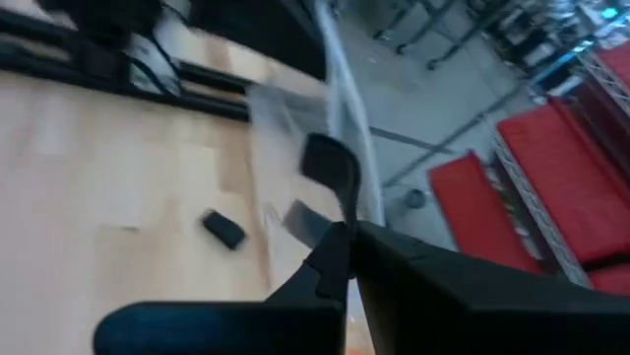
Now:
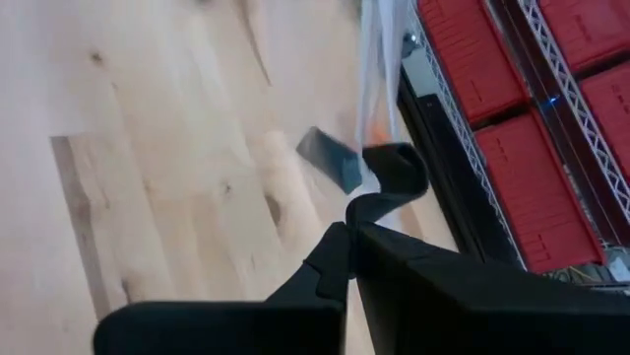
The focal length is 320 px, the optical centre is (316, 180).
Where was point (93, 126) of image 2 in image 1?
out of view
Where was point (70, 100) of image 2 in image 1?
out of view
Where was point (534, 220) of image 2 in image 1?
out of view
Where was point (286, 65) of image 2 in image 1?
hidden
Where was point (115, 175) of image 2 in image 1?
out of view
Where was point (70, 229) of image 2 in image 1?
out of view
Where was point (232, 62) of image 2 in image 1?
hidden
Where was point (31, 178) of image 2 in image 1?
out of view
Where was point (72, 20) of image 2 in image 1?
[121, 295]
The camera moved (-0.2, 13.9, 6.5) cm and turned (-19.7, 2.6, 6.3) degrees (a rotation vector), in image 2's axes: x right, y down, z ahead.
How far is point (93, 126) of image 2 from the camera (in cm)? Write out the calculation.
In image 1: out of view, so can't triangulate
Depth by eye ≈ 21.7 cm
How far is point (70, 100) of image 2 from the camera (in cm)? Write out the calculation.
In image 1: out of view, so can't triangulate
Depth by eye ≈ 21.5 cm
